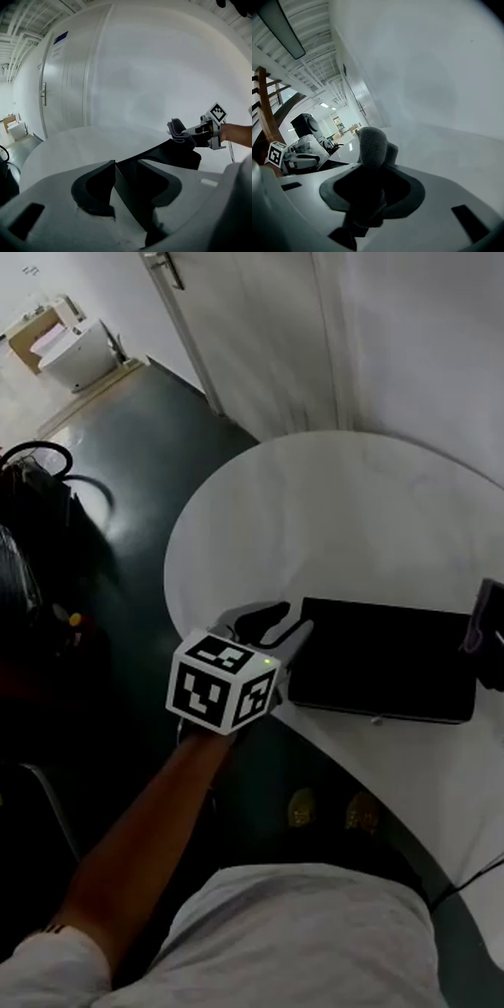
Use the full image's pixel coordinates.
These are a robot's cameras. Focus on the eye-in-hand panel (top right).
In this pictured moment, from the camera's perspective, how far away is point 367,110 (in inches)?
48.65

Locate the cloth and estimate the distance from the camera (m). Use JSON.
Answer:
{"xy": [372, 147], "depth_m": 0.095}

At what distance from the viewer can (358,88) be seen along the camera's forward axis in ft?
3.415

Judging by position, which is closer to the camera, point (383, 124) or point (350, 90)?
point (383, 124)

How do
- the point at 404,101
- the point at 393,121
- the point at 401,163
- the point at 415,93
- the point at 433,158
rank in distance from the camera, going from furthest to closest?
the point at 393,121 → the point at 404,101 → the point at 415,93 → the point at 401,163 → the point at 433,158

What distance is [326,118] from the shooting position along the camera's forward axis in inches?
168.70

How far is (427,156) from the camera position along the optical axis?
0.198m

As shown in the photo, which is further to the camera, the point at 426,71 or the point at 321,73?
the point at 321,73

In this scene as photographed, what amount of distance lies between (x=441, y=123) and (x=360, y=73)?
810 millimetres

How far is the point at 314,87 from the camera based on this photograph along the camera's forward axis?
203.9cm

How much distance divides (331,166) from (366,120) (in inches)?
64.02

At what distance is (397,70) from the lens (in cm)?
30.0

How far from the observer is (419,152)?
0.749 ft

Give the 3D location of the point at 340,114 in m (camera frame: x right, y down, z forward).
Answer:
(-2.516, -0.757, 4.648)

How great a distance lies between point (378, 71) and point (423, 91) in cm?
32.6

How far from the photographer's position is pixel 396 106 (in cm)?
47.3

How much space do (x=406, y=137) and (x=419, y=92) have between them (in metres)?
0.206

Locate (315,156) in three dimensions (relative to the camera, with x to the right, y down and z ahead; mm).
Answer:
(-247, 125, 228)
